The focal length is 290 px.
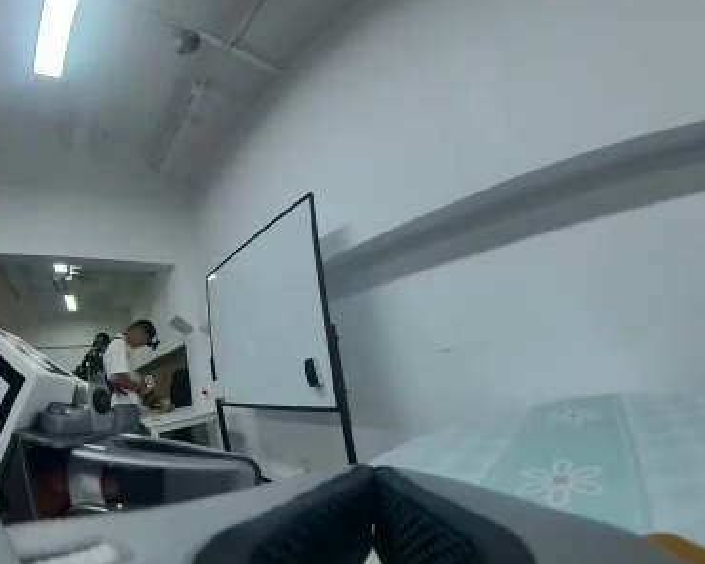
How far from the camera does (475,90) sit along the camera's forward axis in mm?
954

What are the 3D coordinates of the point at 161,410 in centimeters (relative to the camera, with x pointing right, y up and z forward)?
(-169.0, -105.8, 210.0)

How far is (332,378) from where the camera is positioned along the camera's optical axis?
1.048 metres

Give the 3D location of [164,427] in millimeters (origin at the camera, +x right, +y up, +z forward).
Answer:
(-1293, -938, 1608)

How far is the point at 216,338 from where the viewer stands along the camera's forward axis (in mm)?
1795

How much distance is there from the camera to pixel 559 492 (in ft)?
1.035

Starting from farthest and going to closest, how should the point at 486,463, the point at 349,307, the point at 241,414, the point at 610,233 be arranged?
the point at 241,414 → the point at 349,307 → the point at 610,233 → the point at 486,463

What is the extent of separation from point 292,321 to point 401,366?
524 millimetres

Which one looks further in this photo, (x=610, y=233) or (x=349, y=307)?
(x=349, y=307)

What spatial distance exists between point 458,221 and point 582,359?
0.690 m

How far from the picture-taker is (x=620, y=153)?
66.4 centimetres

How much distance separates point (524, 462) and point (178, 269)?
3.029 meters

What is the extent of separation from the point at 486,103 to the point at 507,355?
928mm

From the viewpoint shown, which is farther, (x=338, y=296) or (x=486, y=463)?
(x=338, y=296)

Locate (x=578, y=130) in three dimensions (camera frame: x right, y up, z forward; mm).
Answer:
(682, 499, 706)

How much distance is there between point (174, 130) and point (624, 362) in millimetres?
3347

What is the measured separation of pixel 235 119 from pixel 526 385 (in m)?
2.853

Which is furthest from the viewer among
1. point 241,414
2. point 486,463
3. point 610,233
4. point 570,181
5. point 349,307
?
point 241,414

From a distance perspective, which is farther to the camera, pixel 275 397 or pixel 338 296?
pixel 338 296

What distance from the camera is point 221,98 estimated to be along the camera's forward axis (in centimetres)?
203.6

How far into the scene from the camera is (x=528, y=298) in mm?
904

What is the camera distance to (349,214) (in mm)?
1314

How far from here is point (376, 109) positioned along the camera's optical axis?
1273 millimetres
